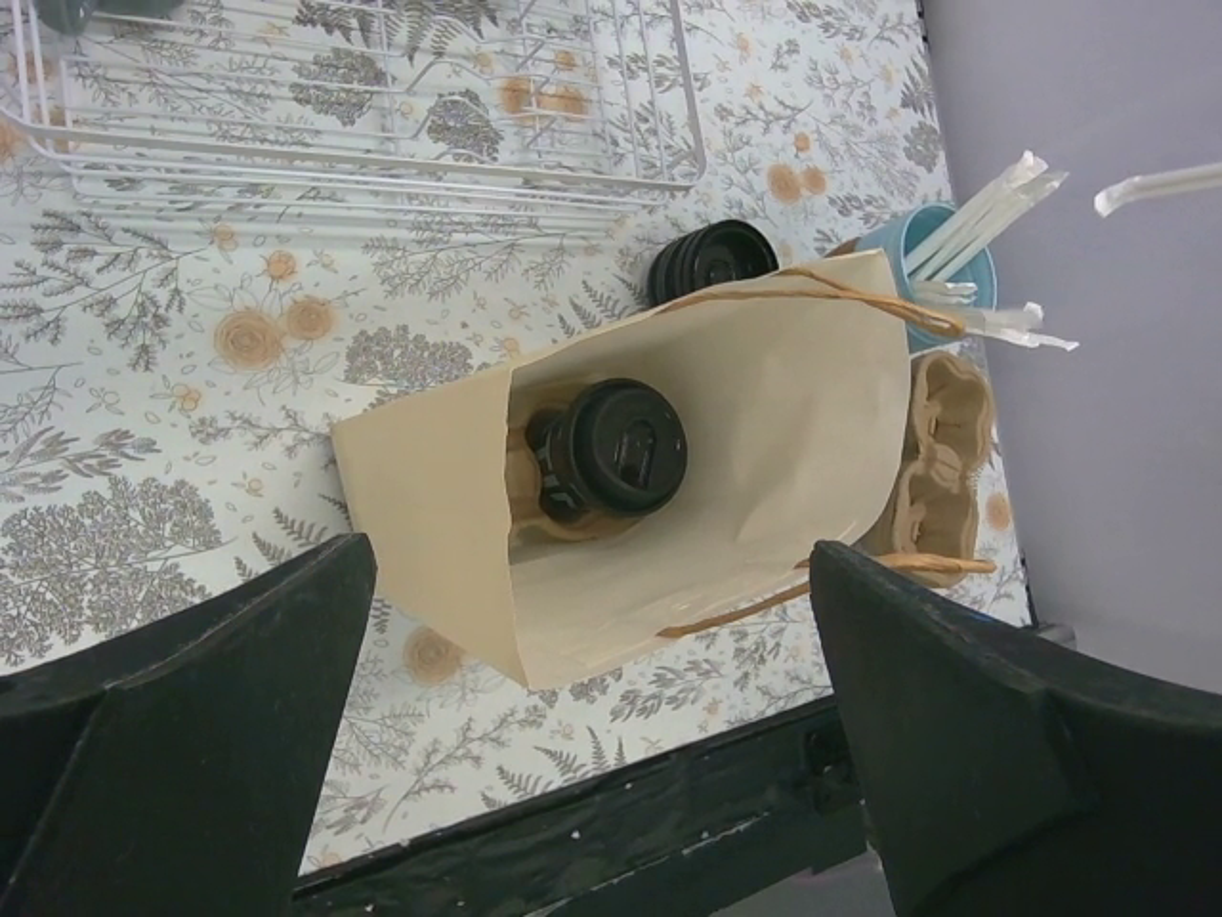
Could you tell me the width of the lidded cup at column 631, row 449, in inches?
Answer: About 3.7in, judging by the image.
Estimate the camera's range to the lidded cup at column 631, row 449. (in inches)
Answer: It's 18.2in away.
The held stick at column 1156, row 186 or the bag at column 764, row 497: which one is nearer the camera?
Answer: The bag is in front.
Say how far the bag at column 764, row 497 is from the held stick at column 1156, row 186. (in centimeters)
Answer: Looks like 57.4cm.
